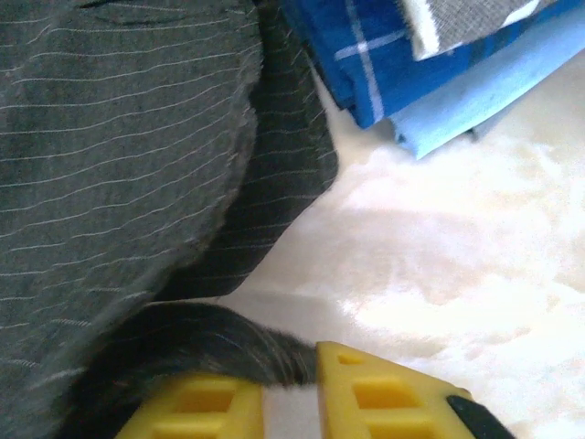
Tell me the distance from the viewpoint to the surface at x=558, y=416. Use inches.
6.1 in
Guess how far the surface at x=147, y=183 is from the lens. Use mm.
161 mm
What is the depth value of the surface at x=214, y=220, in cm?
15.9 cm
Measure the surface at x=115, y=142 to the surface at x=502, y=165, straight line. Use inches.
7.2 in
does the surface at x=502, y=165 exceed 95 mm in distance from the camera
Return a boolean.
true
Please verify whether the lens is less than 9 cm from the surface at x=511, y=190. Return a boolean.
false
